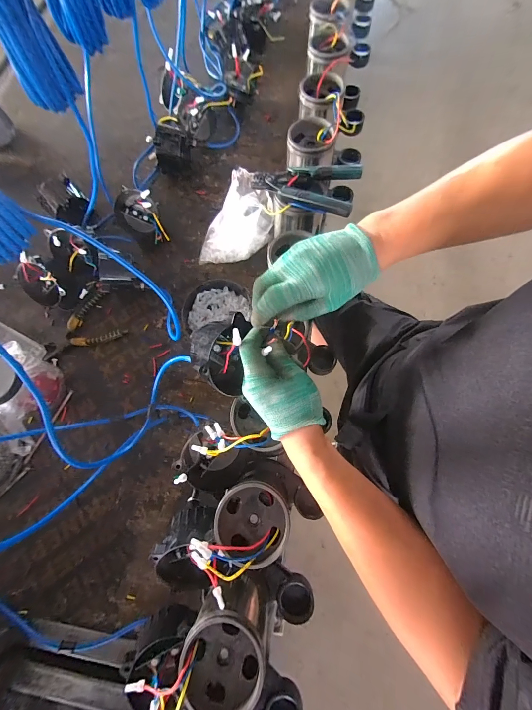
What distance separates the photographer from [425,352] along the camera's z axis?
33.3 cm

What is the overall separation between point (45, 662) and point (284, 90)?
4.508ft

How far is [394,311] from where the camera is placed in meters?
0.608

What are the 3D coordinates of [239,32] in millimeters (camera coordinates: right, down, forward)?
(-76, -925, 811)

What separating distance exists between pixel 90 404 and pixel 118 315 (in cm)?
19.8

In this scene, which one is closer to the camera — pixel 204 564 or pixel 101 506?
pixel 204 564

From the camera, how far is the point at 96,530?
0.504 metres

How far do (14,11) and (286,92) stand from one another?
755 mm

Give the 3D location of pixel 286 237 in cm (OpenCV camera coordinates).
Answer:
(3.4, -19.3, 46.5)

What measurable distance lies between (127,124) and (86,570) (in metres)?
1.079

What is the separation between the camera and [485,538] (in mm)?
193

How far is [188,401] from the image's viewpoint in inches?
22.14

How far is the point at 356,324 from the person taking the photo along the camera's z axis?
0.568 m

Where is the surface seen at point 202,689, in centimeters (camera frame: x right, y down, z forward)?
(-6.7, 35.3, 29.8)

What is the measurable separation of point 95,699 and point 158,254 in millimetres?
793

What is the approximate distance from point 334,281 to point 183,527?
0.354 metres

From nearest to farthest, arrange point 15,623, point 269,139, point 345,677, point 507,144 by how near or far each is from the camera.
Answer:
point 507,144
point 15,623
point 269,139
point 345,677

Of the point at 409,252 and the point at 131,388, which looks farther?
the point at 131,388

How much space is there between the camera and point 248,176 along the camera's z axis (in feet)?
1.964

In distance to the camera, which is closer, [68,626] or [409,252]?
[409,252]

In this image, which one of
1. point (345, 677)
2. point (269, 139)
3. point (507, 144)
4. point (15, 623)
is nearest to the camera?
point (507, 144)

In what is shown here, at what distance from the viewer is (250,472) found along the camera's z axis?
0.476m

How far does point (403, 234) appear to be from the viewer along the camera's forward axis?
0.297 meters
